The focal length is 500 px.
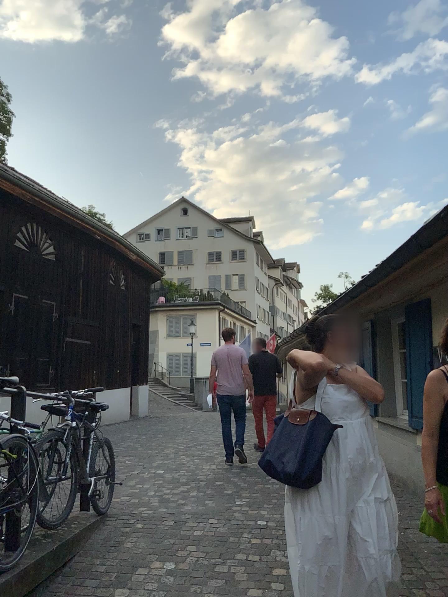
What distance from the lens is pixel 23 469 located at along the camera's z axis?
298 cm

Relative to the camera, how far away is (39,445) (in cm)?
335

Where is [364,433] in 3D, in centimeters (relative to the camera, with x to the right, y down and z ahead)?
(67, 66, 239)

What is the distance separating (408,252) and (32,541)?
353 centimetres

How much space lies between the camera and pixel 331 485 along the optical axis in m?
2.27

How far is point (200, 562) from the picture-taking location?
3518 mm

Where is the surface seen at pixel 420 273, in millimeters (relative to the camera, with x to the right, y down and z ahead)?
(1787, -219, 4570)

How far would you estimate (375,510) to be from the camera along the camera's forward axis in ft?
7.55

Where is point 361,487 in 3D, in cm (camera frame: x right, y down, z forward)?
(64, 89, 233)

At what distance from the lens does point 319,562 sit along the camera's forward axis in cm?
223

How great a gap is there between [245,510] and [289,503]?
7.92ft

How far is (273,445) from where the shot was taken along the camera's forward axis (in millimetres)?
2408

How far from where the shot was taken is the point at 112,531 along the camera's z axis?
404 centimetres

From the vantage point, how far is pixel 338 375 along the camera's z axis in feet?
7.87

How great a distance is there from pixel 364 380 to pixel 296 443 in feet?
1.49
